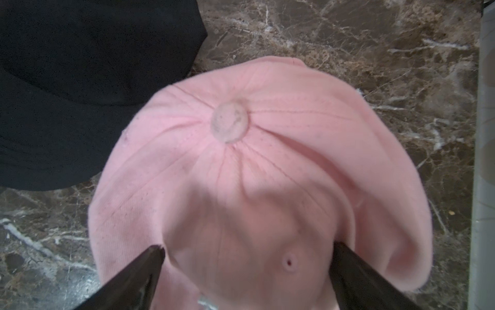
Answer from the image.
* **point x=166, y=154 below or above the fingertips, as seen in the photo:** above
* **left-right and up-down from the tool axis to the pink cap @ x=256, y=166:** right 4 mm, up 47 mm
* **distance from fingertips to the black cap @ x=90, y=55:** 211 mm
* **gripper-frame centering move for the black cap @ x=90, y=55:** left 148 mm, up 92 mm
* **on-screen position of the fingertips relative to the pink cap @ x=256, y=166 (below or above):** below
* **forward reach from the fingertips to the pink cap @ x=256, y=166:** 7 mm
